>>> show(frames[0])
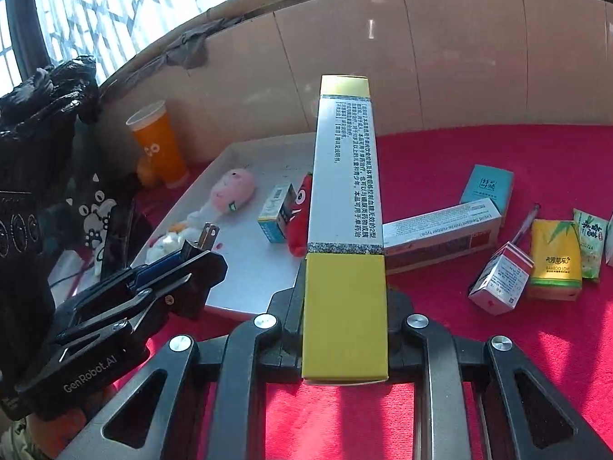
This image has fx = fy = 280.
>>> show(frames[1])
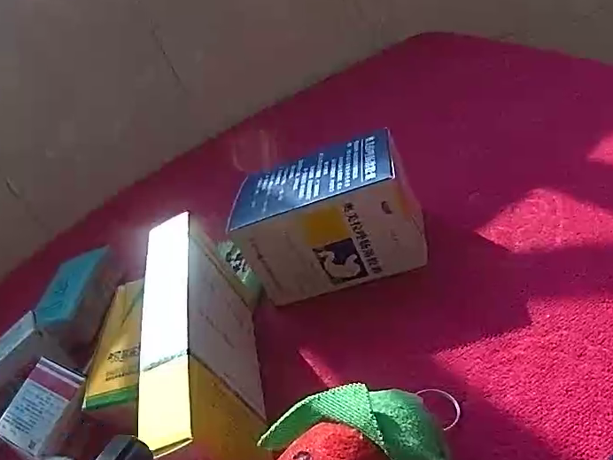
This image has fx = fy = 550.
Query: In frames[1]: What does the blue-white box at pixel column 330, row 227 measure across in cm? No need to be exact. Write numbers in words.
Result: Eight centimetres
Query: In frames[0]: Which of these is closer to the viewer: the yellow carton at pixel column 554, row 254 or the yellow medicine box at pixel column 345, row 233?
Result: The yellow medicine box
